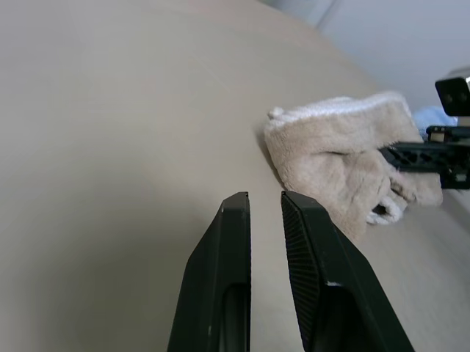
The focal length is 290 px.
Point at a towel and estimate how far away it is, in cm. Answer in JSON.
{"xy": [324, 143], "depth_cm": 21.7}
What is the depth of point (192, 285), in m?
0.062
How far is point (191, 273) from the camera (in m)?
0.064
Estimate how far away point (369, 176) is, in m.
0.223
